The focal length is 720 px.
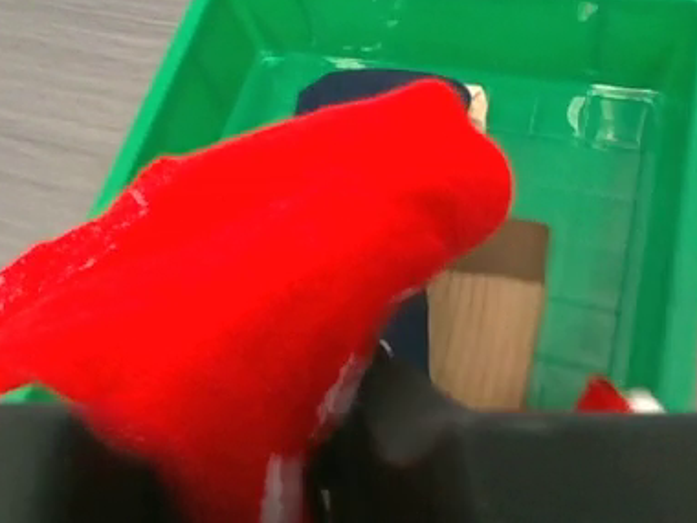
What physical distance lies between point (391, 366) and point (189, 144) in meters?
0.282

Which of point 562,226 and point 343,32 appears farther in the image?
point 343,32

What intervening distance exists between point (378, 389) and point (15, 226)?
1.178 ft

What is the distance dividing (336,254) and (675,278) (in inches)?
7.80

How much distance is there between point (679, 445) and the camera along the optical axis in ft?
0.115

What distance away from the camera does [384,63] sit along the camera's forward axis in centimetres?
38.8

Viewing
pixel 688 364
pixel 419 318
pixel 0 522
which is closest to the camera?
pixel 0 522

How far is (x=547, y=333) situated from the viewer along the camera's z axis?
12.42 inches

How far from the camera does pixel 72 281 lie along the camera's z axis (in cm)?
10.4

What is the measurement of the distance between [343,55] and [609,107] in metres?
0.140

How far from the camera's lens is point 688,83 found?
0.984 ft

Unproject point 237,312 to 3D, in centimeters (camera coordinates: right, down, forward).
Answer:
(-1.4, 0.6, 8.7)

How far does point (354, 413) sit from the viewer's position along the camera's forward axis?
3.30 inches

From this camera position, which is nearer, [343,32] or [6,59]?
[343,32]

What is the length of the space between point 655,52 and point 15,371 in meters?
0.318

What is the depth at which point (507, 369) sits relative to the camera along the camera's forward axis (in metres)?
0.304

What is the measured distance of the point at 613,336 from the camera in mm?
310

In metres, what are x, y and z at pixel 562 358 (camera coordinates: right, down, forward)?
(0.089, 0.040, 0.310)

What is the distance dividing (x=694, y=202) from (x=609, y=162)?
8.0cm

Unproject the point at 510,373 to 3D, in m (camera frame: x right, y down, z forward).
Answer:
(0.066, 0.046, 0.304)

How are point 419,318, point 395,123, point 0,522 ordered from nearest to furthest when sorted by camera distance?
point 0,522, point 395,123, point 419,318

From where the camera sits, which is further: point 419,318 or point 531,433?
point 419,318

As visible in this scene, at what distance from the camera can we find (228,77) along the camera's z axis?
38.2cm
